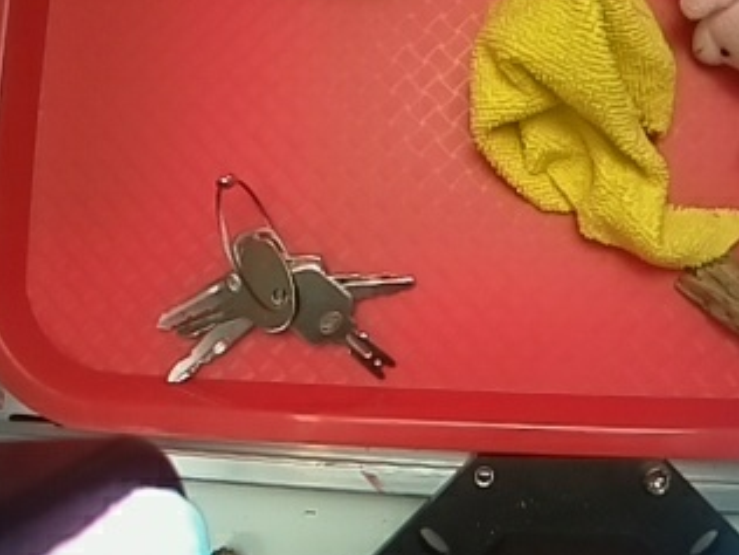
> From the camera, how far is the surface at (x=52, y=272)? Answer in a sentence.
From the lens, the surface at (x=52, y=272) is about 30.2 centimeters away.
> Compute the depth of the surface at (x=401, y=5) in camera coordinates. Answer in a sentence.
Seen from the camera, the surface at (x=401, y=5) lies at a depth of 28.1 centimeters.
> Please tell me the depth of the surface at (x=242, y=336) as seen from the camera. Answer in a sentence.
Along the camera's viewing axis, the surface at (x=242, y=336) is 28.9 centimeters out.
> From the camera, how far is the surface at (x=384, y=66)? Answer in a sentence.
The range from the camera to the surface at (x=384, y=66) is 28.2 centimeters.
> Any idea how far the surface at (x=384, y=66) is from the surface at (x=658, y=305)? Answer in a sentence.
The real-world distance between the surface at (x=384, y=66) and the surface at (x=658, y=305) is approximately 13.3 centimeters.
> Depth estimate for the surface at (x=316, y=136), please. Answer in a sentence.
The surface at (x=316, y=136) lies at roughly 28.6 centimeters from the camera.
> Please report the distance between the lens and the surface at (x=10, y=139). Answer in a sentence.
Looking through the camera, the surface at (x=10, y=139) is about 29.5 centimeters away.
